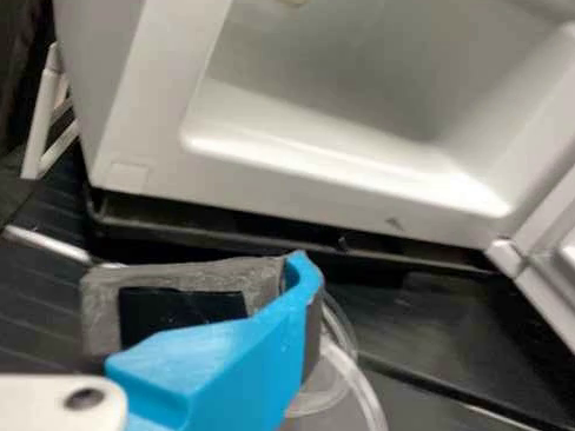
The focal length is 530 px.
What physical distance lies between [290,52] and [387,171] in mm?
209

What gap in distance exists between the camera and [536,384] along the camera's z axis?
14.55 inches

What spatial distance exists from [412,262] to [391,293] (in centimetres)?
2.7

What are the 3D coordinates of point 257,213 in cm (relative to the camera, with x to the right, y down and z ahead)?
(-1.8, -0.1, 32.4)

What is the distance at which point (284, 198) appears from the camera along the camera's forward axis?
0.32 metres

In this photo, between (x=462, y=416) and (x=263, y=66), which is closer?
(x=462, y=416)

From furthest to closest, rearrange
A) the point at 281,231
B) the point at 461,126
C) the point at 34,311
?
the point at 461,126 > the point at 281,231 > the point at 34,311

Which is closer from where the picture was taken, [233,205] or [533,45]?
[233,205]

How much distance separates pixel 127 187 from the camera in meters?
0.28

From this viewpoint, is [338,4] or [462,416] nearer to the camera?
[462,416]

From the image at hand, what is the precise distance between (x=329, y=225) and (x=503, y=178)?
0.495ft

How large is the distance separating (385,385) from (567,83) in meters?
0.24

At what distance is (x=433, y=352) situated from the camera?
0.35m

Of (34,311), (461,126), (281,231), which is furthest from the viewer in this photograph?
(461,126)

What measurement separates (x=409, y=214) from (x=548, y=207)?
0.337ft

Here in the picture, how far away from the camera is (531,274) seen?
394mm

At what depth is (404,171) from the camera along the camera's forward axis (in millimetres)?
391

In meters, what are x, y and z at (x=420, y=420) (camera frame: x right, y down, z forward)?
(0.072, 0.112, 0.295)

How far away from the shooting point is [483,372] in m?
0.36

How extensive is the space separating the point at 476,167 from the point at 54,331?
1.090 ft

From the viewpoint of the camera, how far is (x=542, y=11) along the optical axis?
40.0cm

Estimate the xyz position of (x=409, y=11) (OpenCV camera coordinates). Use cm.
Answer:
(11.7, -19.7, 51.7)

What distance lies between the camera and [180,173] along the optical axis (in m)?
0.28
